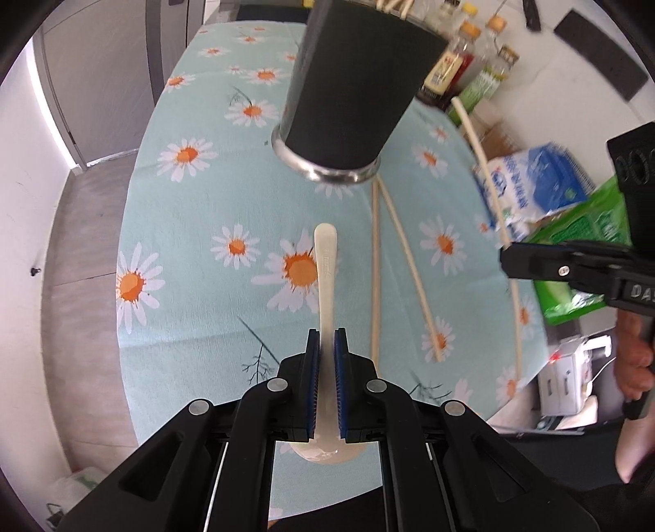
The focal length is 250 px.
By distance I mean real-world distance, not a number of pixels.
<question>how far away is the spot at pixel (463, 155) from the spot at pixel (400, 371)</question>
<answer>34.2 centimeters</answer>
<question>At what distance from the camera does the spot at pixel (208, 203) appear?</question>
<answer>18.6 centimeters</answer>
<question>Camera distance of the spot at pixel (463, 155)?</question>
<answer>33.0 centimeters</answer>
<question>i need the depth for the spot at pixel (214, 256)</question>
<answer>17.4 centimeters</answer>
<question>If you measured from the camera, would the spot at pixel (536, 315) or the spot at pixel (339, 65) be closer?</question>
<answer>the spot at pixel (339, 65)</answer>
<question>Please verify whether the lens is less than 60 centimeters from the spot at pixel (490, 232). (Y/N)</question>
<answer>Y</answer>
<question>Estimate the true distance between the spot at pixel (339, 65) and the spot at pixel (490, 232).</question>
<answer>27.0 centimeters</answer>
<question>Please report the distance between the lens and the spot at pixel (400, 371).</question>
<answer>18.3 centimeters</answer>
